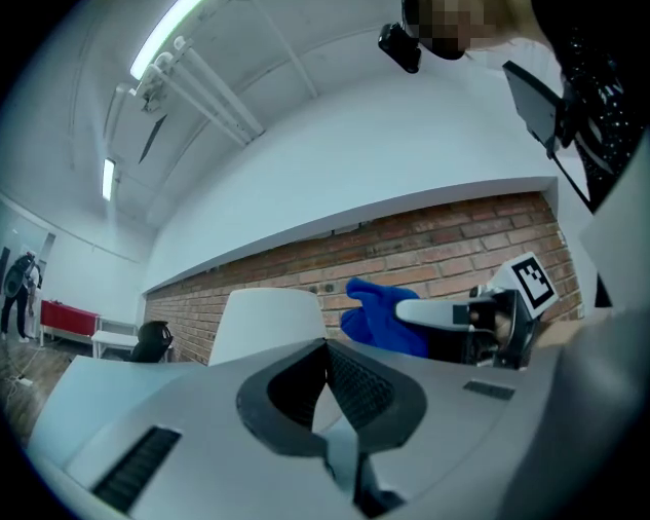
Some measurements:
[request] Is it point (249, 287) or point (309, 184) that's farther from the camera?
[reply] point (249, 287)
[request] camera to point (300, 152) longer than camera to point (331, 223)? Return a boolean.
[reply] true
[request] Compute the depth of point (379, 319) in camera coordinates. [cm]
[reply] about 15.9 centimetres
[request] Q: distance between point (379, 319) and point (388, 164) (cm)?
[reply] about 57.9 centimetres
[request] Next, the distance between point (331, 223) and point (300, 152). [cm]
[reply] about 54.8 centimetres
